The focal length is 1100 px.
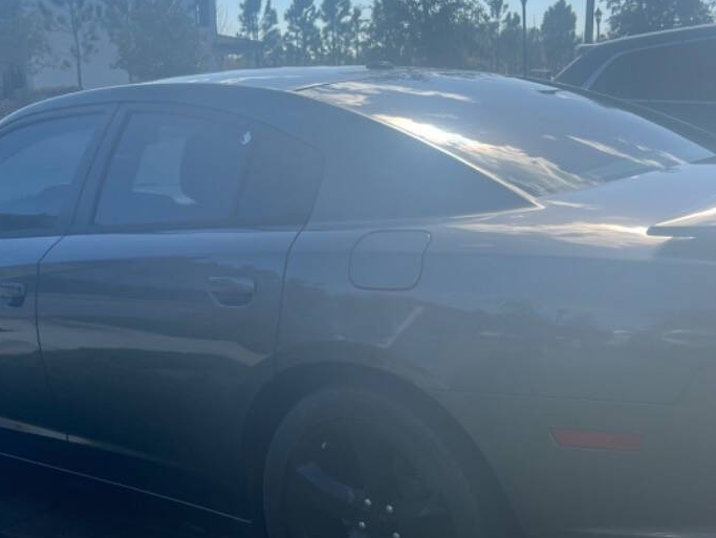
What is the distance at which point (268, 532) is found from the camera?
314cm

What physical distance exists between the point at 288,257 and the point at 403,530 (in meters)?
0.79

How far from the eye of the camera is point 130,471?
3.52m

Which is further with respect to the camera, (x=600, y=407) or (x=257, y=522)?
(x=257, y=522)

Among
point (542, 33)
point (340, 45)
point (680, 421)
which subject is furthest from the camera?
point (542, 33)

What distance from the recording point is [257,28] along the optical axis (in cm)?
4884

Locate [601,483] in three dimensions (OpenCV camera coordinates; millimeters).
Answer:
(546, 483, 2423)

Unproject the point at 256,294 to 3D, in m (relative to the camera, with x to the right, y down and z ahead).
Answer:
(-0.28, 0.07, 3.03)

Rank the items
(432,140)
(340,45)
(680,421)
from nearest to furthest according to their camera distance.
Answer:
(680,421) → (432,140) → (340,45)

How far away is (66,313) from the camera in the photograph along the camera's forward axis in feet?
11.7

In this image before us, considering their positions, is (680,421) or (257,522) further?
(257,522)

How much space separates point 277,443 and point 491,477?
0.67 m

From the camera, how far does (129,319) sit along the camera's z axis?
3.35 metres

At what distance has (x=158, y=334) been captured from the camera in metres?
3.27

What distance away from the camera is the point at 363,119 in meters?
3.17

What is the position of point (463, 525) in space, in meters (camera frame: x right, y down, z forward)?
(0.26, 0.62, 2.63)

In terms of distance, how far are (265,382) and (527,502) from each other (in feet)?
2.73

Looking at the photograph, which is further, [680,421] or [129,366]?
[129,366]

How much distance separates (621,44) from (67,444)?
17.9 feet

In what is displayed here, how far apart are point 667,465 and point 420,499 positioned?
0.69m

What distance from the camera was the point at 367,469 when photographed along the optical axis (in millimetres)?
2860

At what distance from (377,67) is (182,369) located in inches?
57.6

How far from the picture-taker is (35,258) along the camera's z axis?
12.3ft
